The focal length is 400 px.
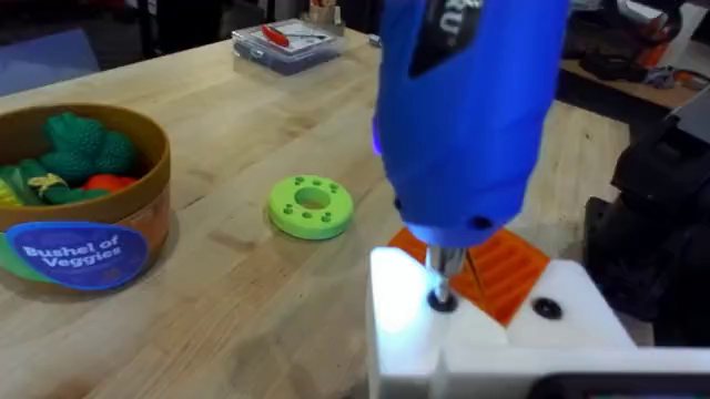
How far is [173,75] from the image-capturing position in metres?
0.631

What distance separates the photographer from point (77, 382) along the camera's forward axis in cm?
25.8

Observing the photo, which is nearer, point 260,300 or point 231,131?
point 260,300

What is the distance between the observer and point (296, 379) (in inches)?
11.27

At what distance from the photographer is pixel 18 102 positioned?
49.9 cm

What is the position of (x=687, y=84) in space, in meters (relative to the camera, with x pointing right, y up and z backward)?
(1.438, 0.510, -1.732)

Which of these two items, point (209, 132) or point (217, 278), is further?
point (209, 132)

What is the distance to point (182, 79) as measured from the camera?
2.065 feet

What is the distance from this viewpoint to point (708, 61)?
181.0 cm

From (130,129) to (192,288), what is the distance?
146 mm

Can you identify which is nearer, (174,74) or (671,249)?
(671,249)

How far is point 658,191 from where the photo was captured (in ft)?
1.205

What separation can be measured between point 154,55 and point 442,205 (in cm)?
293.9

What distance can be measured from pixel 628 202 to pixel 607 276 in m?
0.079

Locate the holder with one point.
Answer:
(444,331)

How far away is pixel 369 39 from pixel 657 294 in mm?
788

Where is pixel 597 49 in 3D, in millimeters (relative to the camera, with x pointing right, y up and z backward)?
(1036, 652, -1703)

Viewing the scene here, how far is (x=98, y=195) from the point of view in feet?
0.939
